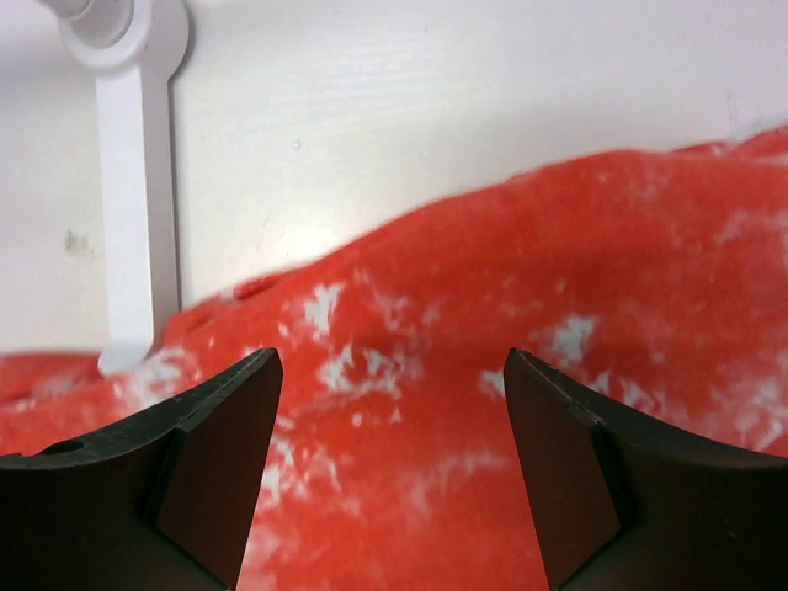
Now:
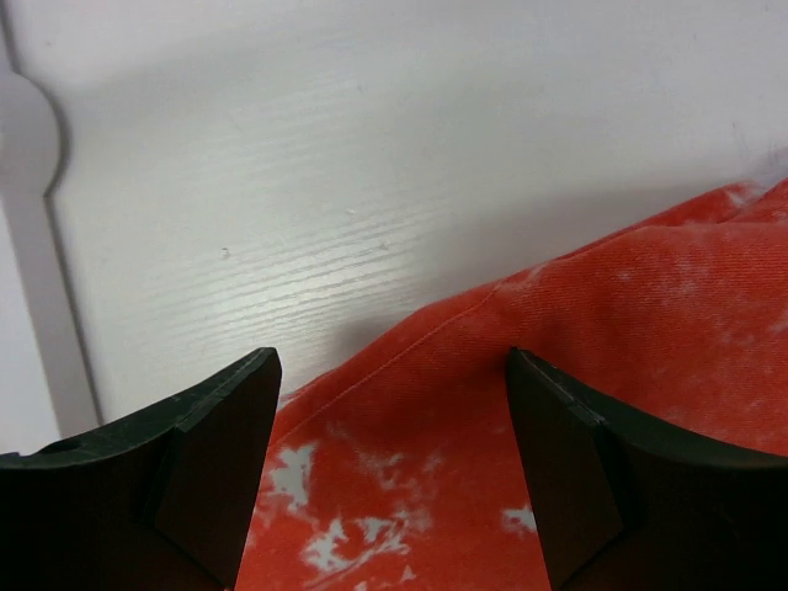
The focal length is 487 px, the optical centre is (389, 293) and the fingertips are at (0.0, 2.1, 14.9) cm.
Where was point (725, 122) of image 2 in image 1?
[722, 90]
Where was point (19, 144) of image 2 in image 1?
[160, 33]
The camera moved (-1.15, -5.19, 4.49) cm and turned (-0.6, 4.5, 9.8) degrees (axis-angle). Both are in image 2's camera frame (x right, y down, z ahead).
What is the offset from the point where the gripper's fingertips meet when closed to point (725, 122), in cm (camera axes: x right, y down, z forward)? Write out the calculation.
In image 1: (722, 90)
Lens distortion: small
Corrected for the turn = (722, 90) rotated by (0.6, -4.5, -9.8) degrees = (633, 45)
Disparity in x = 633 − 725 = -92 px
Pixels from centre = 633 − 389 = 244 px
Depth = (focal length × move right − pixels from centre × move ahead) / disparity = (487 × (-1.15) − 244 × 4.49) / (-92) = (-560.05 − 1095.56) / (-92) = -1655.61 / (-92) = 18.0 cm
Right of the camera ≈ 12.6 cm
Down from the camera ≈ -6.4 cm
Offset = (right, down, depth) − fingertips = (12.6, -6.4, 18.0) − (0.0, 2.1, 14.9) = (12.6, -8.5, 3.1) cm
Between the fingers? no
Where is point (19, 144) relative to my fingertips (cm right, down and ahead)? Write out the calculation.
In image 1: (160, 33)
Lens distortion: small
Corrected for the turn = (160, 33) rotated by (0.6, -4.5, -9.8) degrees = (66, 63)
Disparity in y = 63 − 144 = -81 px
Pixels from centre = 63 − 293 = -230 px
Depth = (focal length × move down − pixels from centre × move ahead) / disparity = (487 × (-5.19) − (-230) × 4.49) / (-81) = (-2527.53 − (-1032.7)) / (-81) = -1494.83 / (-81) = 18.5 cm
Right of the camera ≈ -14.3 cm
Down from the camera ≈ -5.7 cm
Offset = (right, down, depth) − fingertips = (-14.3, -5.7, 18.5) − (0.0, 2.1, 14.9) = (-14.3, -7.8, 3.6) cm
Between the fingers? no
